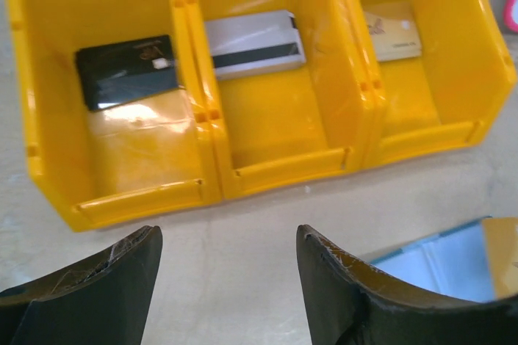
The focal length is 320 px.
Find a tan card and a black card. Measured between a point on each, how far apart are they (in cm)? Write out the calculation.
Tan card: at (389, 16), depth: about 31.5 cm
Black card: at (128, 73), depth: about 29.0 cm
Gap across the image: about 26.3 cm
Depth gap = 31.5 - 29.0 = 2.5 cm
Straight-line distance = sqrt(gap across the image^2 + depth gap^2) = sqrt(26.3^2 + 2.5^2) = 26.4 cm
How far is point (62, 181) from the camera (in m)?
0.222
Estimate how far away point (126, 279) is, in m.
0.102
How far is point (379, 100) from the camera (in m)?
0.227
